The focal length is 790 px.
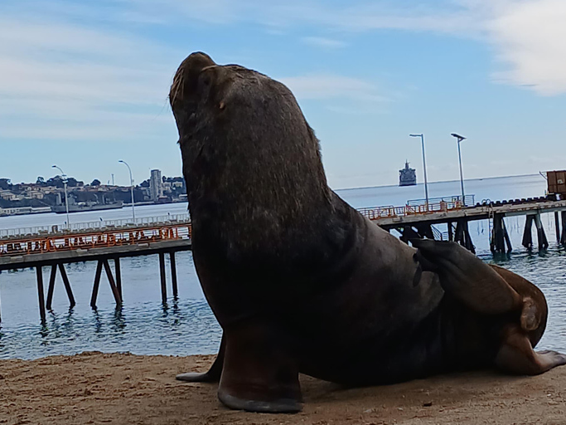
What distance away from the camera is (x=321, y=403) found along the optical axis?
557cm

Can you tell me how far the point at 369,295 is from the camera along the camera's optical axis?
5.63m

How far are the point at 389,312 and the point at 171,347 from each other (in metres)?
15.9

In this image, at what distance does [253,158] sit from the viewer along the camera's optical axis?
5.28m

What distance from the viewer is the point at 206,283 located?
552 cm

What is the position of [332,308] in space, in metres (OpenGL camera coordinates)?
(0.34, -0.66, -5.48)

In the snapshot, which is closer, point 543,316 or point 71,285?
point 543,316

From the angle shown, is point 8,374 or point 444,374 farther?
point 8,374

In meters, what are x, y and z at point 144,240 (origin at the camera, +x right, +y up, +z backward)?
(-6.17, -1.24, -35.35)

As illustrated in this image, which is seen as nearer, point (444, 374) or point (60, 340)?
point (444, 374)

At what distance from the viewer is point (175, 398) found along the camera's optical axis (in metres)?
6.07

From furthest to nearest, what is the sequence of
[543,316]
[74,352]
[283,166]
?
[74,352] > [543,316] > [283,166]

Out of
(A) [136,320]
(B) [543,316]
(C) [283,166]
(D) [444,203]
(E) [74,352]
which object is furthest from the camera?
(D) [444,203]

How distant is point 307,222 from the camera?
537 centimetres

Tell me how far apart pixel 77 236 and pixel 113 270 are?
91.2 feet

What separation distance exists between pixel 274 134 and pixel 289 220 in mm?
589

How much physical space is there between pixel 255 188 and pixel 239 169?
0.55 ft

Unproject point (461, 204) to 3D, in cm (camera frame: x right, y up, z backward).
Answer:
(1142, 50, -5070)

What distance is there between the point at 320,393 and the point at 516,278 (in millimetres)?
1797

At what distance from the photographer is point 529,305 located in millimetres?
6085

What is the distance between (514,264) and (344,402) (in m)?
36.3

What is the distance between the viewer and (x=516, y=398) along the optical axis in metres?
5.07

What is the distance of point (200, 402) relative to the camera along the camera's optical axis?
585 cm
